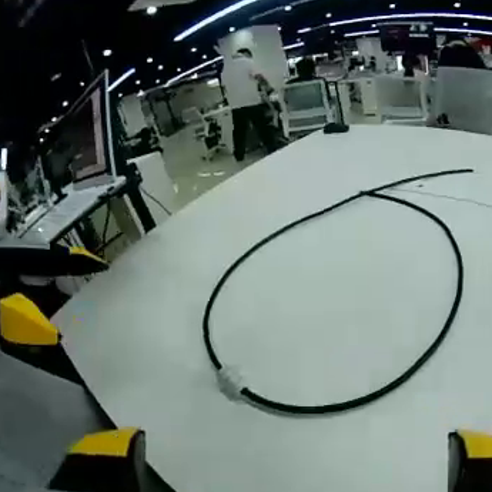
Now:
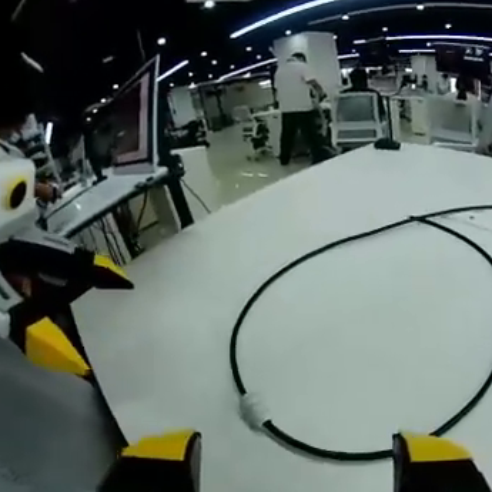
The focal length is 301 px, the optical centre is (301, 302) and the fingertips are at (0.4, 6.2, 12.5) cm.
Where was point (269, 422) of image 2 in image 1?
[246, 389]
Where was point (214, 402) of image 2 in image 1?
[193, 381]
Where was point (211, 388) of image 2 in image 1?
[189, 369]
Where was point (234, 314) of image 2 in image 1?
[204, 301]
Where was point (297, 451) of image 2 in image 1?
[276, 412]
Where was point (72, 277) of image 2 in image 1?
[49, 274]
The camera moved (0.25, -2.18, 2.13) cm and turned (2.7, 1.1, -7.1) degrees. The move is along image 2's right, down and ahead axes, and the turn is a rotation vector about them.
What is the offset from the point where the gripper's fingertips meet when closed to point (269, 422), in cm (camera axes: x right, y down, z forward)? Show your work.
Match in image 1: (246, 389)
Lens distortion: too large to triangulate
Depth by eye ≈ 24.3 cm
Right of the camera ≈ -2.7 cm
Down from the camera ≈ 10.3 cm
Offset = (right, down, depth) − fingertips = (-2.7, 10.3, 24.3) − (0.4, 6.2, 12.5) = (-3.1, 4.1, 11.8) cm
Between the fingers? no
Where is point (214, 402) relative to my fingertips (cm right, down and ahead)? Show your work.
Match in image 1: (193, 381)
Lens distortion: too large to triangulate
Depth by eye ≈ 27.0 cm
Right of the camera ≈ -8.3 cm
Down from the camera ≈ 9.7 cm
Offset = (right, down, depth) − fingertips = (-8.3, 9.7, 27.0) − (0.4, 6.2, 12.5) = (-8.7, 3.5, 14.5) cm
Between the fingers? no
